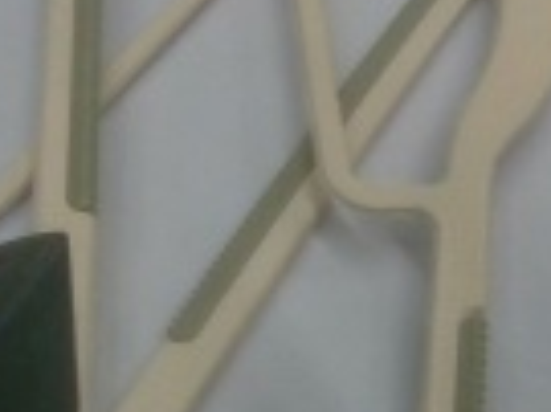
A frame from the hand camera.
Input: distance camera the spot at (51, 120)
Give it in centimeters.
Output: The depth of the spot at (51, 120) is 19.4 cm.
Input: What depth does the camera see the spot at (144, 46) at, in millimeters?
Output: Relative to the camera, the spot at (144, 46) sits at a depth of 213 mm.
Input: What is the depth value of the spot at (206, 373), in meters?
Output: The distance from the camera to the spot at (206, 373) is 0.169 m.
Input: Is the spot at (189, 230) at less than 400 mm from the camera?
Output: yes
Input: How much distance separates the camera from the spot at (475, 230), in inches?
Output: The spot at (475, 230) lies at roughly 7.2 in from the camera.
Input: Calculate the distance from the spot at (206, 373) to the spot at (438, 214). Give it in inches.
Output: As the crow flies, the spot at (206, 373) to the spot at (438, 214) is 2.3 in.
